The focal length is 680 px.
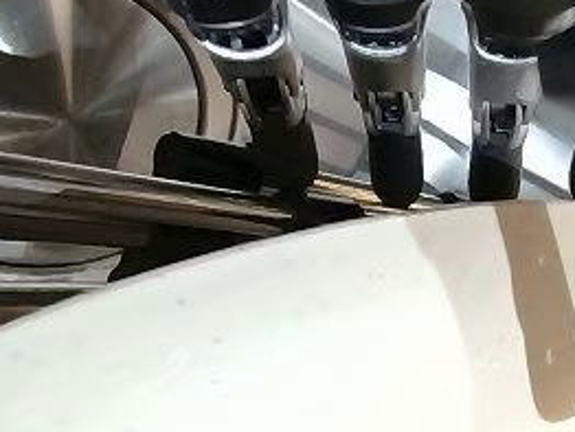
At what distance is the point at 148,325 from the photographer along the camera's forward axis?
0.09m

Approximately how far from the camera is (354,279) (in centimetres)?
9.7

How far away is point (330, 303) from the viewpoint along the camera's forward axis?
3.80 inches

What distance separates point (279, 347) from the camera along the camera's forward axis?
96 millimetres

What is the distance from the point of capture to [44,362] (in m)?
0.09

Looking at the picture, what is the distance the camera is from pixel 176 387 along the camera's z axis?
94 mm

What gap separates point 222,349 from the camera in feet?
0.31

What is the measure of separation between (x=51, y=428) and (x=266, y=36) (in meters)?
0.07

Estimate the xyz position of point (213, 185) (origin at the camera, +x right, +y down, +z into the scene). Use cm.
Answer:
(-1.7, -0.7, 17.9)

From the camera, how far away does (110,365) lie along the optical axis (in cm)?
9.3

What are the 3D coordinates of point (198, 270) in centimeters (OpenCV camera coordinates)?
(-1.1, 0.7, 9.3)

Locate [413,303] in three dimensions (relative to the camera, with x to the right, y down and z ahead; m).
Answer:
(0.018, 0.013, 0.100)

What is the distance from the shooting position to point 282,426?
3.88 inches
